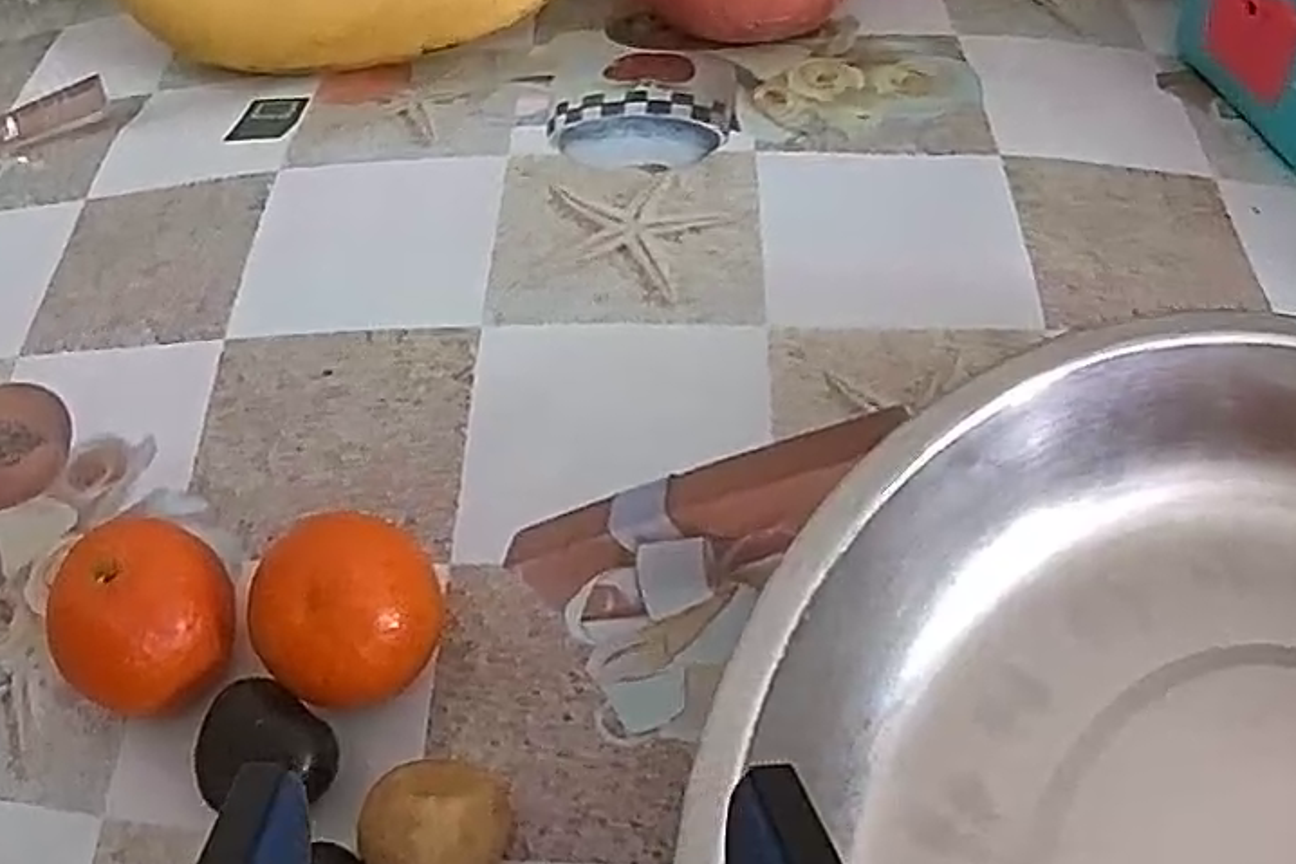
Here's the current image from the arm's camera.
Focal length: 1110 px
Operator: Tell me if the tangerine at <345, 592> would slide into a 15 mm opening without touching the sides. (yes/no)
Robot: No
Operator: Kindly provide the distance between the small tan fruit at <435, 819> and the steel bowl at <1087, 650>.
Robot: 126 mm
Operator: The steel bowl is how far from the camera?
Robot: 191 mm
